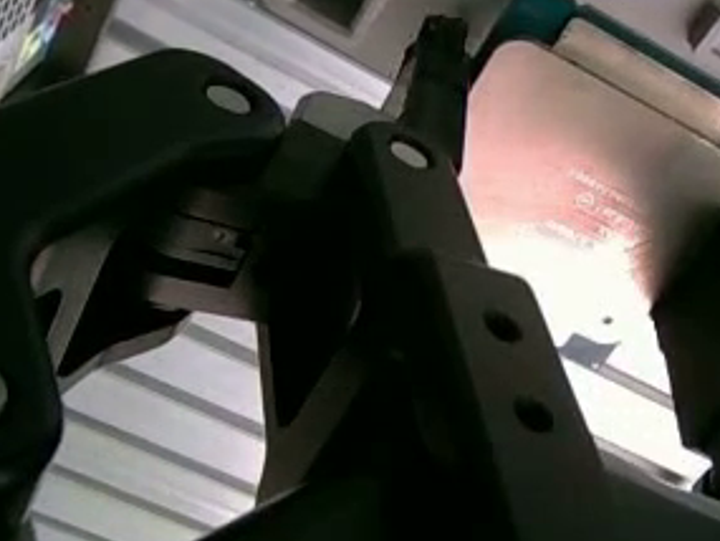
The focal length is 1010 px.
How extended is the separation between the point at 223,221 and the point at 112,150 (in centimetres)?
1.5

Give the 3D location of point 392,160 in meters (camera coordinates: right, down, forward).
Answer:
(0.004, -0.012, 0.106)

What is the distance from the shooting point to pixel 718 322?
13.4 cm

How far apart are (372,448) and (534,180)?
6.5 cm

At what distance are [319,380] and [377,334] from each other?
0.042 ft

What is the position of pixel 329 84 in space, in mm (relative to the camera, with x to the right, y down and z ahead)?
(-11, -72, 392)

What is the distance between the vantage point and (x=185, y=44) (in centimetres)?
39.2

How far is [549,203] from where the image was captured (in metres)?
0.142

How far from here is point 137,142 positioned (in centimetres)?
9.7

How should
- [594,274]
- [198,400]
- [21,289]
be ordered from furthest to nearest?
[198,400]
[594,274]
[21,289]

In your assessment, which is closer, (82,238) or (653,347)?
(82,238)

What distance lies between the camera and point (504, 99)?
0.133m

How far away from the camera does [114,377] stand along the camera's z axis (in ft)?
1.623

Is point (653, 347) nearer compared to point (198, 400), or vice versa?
point (653, 347)

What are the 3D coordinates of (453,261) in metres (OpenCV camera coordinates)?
(0.009, -0.001, 0.090)

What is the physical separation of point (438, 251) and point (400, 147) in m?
0.021

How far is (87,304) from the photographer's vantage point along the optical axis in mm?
105

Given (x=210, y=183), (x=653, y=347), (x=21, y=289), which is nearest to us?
(x=21, y=289)

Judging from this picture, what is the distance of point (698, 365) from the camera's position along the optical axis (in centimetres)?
13.6

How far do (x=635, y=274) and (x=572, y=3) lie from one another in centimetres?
4.2

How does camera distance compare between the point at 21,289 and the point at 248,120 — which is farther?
the point at 248,120

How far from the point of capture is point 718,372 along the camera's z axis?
0.130 metres
